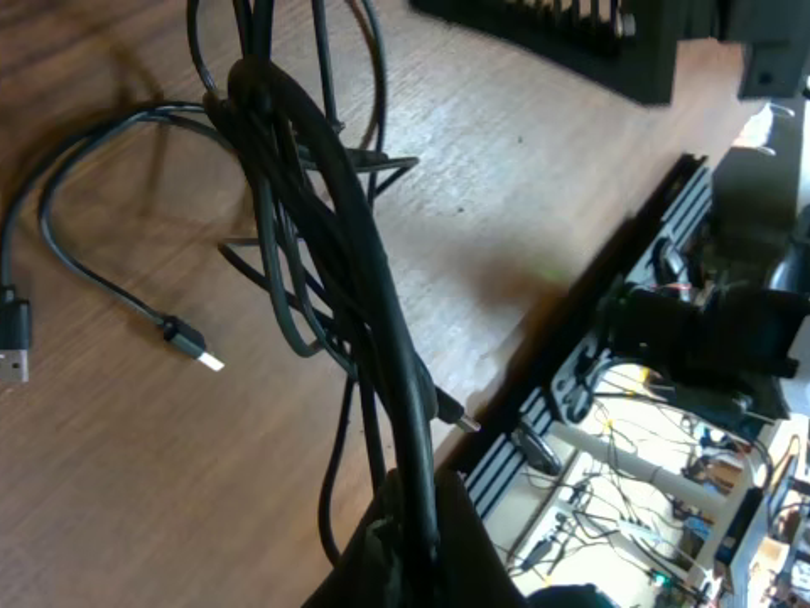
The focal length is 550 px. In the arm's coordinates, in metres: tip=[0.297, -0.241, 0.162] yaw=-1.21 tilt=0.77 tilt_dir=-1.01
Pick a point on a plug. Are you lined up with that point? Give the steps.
Plug: at (4, 328)
Where the gripper would land, going straight down: (128, 284)
Offset right in the picture ≈ -0.042 m
Offset up in the picture ≈ -0.008 m
Picture right, in the arm's axes = (cos(yaw), sin(yaw)) = (cos(-1.21), sin(-1.21)) = (0.353, -0.936)
Picture up, in the arm's axes = (-sin(yaw), cos(yaw)) = (0.936, 0.353)
Move = offset right * picture right + offset up * picture up = -0.042 * (0.353, -0.936) + (-0.008) * (0.936, 0.353) = (-0.022, 0.036) m
Target = tip + move = (0.297, -0.241) + (-0.022, 0.036) = (0.275, -0.205) m
Distance to move = sqrt((-0.022)^2 + 0.036^2) = 0.042 m
Lined up (within 0.02 m)? 0.042 >= 0.02, so no
